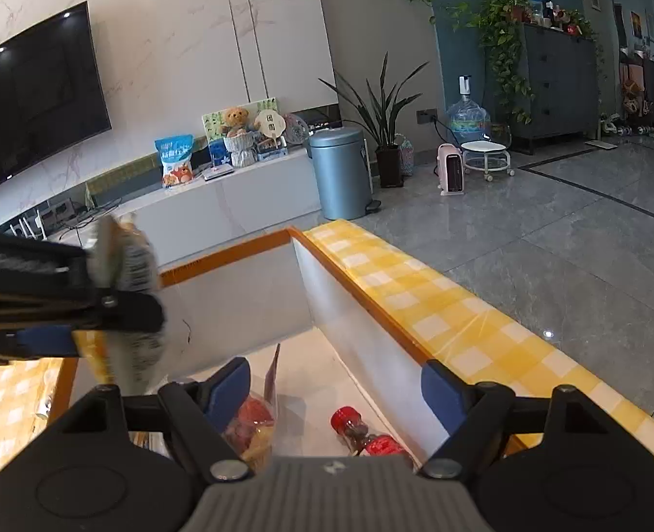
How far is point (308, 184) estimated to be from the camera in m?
1.676

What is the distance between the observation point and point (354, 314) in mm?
241

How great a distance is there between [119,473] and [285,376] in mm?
266

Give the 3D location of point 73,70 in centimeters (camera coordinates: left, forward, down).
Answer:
(113.3, 115.7, -88.3)

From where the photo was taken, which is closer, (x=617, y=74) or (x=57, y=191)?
(x=57, y=191)

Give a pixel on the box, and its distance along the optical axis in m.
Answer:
(357,310), 0.232 m

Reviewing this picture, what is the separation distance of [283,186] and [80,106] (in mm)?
1053

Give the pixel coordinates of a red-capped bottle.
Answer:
(367, 437)

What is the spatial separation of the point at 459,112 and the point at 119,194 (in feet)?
6.321

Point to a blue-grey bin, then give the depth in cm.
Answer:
[340, 172], 151.4 cm

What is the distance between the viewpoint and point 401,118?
200.8 centimetres

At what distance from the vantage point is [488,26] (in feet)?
5.909

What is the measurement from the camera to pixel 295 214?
5.599 feet

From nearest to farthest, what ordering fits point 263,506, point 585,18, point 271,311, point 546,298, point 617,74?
point 263,506
point 271,311
point 546,298
point 585,18
point 617,74

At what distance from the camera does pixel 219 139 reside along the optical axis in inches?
64.45

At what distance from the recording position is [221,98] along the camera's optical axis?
1.591 m

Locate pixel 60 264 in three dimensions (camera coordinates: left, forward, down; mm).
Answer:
(90, 99, -1)

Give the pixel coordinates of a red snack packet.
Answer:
(250,422)

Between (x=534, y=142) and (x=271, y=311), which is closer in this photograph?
(x=271, y=311)

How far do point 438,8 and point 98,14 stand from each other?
1894mm

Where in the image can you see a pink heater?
(451, 167)

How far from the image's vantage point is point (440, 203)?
1593mm
